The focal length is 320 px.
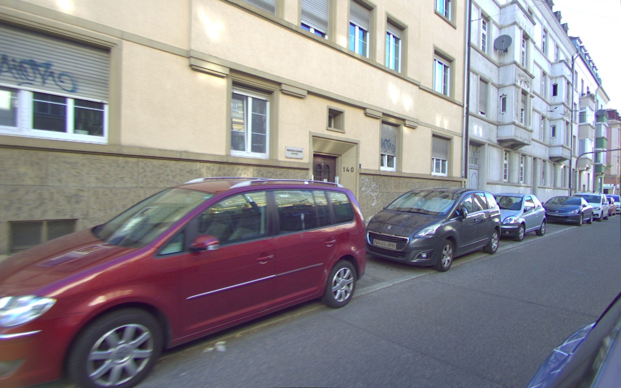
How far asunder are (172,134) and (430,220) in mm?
5466

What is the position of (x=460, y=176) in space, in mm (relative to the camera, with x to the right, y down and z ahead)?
(7213, -623, 14997)

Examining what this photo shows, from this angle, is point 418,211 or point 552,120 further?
point 552,120

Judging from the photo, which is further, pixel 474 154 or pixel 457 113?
pixel 474 154

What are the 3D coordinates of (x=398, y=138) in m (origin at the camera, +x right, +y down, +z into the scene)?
(3.48, -1.88, 12.12)

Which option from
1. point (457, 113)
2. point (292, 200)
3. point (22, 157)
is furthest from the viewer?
point (457, 113)

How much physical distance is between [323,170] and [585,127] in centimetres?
3690

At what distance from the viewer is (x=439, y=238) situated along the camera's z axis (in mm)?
6061

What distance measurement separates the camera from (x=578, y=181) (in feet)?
103

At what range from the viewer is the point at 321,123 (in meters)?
9.30

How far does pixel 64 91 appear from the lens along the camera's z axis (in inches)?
219

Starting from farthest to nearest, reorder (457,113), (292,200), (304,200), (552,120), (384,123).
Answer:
(552,120), (457,113), (384,123), (304,200), (292,200)

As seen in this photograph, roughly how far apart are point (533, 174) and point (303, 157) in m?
21.4

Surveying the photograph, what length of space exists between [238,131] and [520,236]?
9.23 metres

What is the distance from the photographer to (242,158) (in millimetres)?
7531

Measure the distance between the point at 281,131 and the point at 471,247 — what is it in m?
5.28

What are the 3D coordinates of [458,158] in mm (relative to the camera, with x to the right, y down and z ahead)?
(7132, -1416, 15083)

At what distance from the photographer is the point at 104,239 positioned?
3.04 m

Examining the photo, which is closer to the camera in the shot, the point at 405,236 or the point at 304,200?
the point at 304,200

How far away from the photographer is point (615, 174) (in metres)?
57.5

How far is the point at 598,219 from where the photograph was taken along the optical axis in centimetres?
1905

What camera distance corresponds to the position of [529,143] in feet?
72.8

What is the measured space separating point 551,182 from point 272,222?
3041 cm
